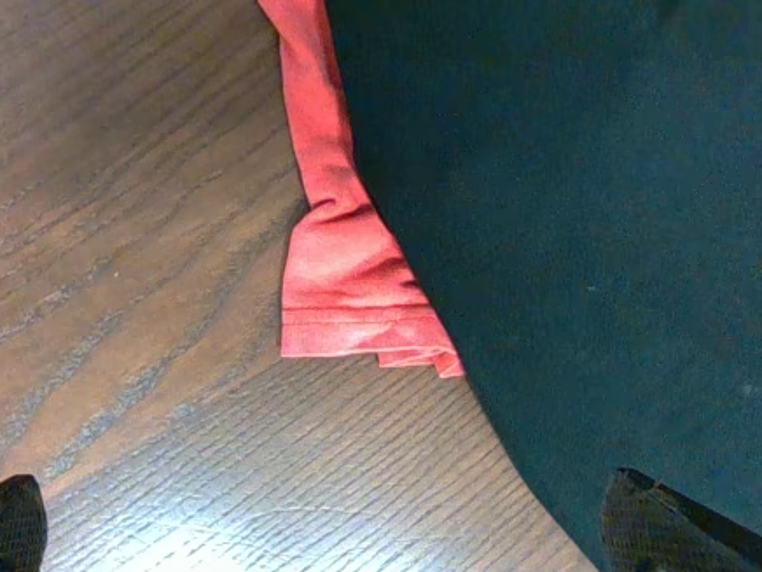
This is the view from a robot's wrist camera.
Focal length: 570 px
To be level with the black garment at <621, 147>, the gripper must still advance 6.9 in.
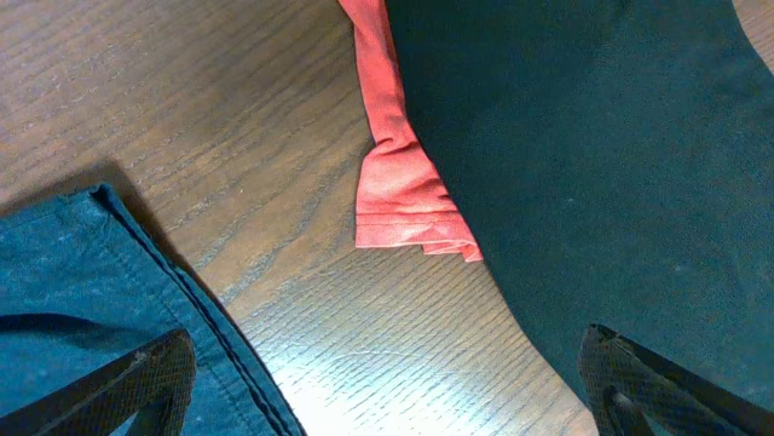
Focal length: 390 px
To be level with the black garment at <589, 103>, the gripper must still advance 6.9 in.
